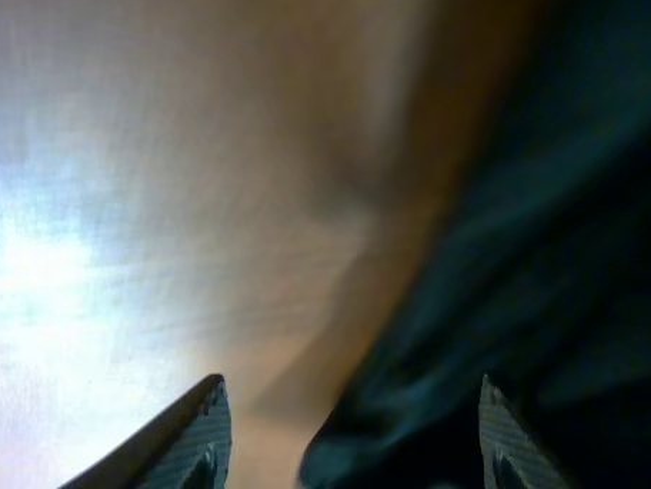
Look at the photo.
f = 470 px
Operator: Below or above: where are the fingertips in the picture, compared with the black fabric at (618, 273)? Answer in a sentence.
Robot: The fingertips appear below the black fabric at (618, 273) in the picture.
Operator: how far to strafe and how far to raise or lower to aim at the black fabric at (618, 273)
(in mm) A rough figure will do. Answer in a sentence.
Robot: You'd go 70 mm to the right and 8 mm up.
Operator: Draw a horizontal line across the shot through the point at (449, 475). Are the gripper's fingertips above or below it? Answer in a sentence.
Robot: The gripper's fingertips appear above the point at (449, 475) in the shot.
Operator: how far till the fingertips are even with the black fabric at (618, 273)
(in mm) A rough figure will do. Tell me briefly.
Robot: Around 35 mm to go.
